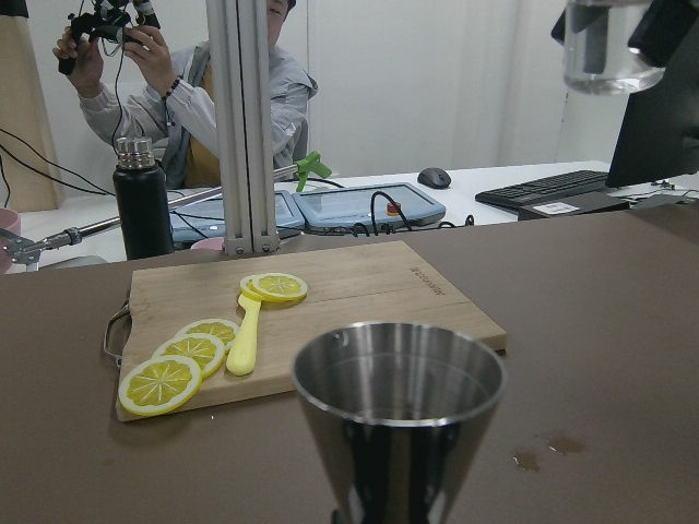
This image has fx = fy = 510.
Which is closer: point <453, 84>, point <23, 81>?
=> point <23, 81>
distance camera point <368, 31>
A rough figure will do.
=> 2476 mm
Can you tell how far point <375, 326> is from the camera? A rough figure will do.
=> 136 mm
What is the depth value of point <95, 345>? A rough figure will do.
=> 463 mm
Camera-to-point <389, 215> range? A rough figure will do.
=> 1023 mm
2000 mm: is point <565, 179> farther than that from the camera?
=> no
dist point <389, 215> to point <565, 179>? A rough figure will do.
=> 580 mm
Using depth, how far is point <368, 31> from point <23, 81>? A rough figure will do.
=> 1804 mm
